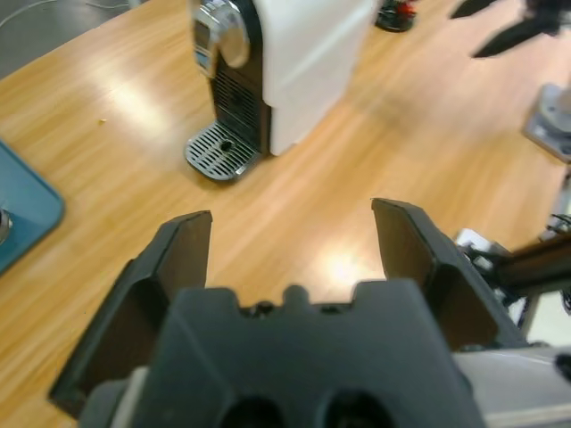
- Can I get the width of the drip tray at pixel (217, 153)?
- approx. 8.4 cm
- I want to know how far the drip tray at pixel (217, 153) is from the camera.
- approx. 35.0 cm
